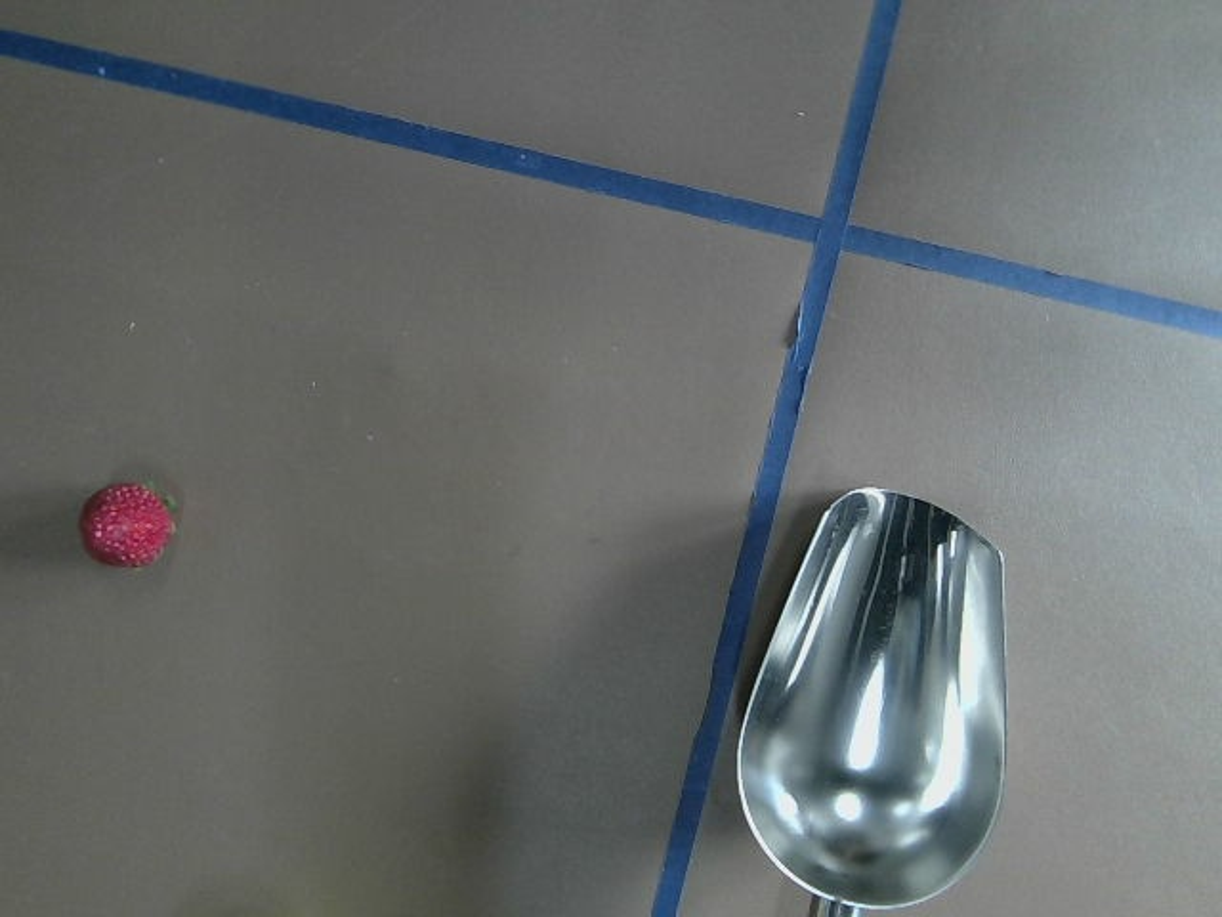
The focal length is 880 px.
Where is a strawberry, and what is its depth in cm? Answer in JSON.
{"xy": [126, 526], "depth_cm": 32.4}
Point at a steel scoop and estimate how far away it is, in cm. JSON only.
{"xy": [877, 734], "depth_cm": 33.2}
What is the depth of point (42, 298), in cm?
34.3
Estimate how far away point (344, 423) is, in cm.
34.7
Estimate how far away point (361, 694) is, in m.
0.354
